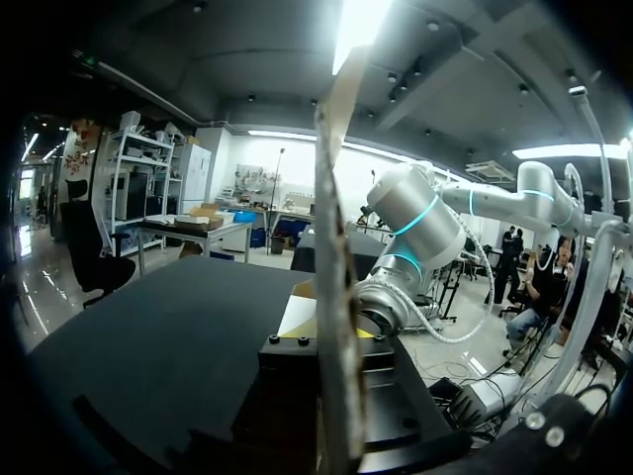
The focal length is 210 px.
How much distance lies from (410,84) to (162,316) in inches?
138.06

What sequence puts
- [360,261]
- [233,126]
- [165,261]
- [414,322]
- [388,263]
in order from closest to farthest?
[388,263], [360,261], [414,322], [165,261], [233,126]

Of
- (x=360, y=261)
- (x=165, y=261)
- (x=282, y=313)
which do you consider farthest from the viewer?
(x=165, y=261)

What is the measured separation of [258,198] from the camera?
4.549 metres

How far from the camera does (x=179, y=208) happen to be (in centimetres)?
300.0

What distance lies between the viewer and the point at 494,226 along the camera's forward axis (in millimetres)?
4213

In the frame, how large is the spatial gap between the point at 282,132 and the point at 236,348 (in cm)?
464.9

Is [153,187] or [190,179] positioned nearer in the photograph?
[153,187]

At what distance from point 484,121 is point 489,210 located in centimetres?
399.1

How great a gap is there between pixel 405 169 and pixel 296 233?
4.000 m

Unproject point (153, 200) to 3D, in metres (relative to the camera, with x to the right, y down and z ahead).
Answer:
(-2.655, -0.686, 2.346)

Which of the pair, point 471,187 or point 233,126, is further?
point 233,126

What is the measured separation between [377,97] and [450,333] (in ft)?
13.102

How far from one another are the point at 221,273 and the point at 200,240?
0.780 m

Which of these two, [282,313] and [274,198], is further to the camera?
[274,198]

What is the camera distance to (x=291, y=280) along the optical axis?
66.6 centimetres

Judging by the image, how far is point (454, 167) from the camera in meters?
4.291

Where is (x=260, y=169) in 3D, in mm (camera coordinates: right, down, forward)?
(-1517, -1747, 4463)

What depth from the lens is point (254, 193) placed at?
452.2 cm

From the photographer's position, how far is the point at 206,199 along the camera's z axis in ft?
12.716

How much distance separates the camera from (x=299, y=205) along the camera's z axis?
15.001 ft

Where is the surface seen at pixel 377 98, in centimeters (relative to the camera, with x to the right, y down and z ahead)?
(98.6, -280.5, 318.6)

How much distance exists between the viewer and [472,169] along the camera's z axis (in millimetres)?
3495
